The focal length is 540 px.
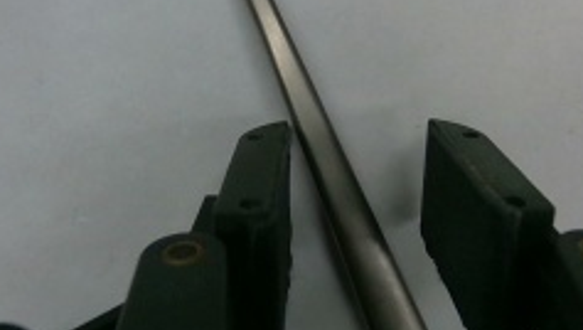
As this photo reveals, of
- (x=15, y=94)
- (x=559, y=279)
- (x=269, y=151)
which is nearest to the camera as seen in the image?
(x=559, y=279)

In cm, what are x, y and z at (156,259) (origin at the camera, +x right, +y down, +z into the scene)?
(-1.6, 1.1, 6.4)

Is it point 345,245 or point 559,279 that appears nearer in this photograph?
point 559,279

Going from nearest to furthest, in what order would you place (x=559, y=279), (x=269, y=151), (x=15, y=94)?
1. (x=559, y=279)
2. (x=269, y=151)
3. (x=15, y=94)

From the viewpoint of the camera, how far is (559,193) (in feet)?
0.38

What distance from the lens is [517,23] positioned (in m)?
0.11

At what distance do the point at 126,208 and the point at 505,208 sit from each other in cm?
7.3

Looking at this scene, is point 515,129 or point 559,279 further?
point 515,129

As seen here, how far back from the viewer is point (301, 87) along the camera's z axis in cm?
10.9

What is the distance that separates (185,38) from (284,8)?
0.02 m

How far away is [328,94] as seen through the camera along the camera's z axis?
110 millimetres

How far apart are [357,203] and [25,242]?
0.216ft

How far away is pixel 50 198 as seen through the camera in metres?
0.11

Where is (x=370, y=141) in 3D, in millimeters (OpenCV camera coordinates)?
(16, -5, 111)

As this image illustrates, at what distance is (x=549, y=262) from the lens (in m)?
0.07

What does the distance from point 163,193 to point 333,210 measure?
3.4 cm

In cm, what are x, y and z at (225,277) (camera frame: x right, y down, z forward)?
(-0.7, 1.3, 6.2)

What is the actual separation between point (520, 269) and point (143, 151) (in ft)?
0.24

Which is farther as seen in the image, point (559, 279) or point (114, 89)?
point (114, 89)

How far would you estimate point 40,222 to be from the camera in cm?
10.7

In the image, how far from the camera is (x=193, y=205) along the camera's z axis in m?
0.11

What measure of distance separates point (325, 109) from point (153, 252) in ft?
0.18

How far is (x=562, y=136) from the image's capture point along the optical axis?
113 millimetres
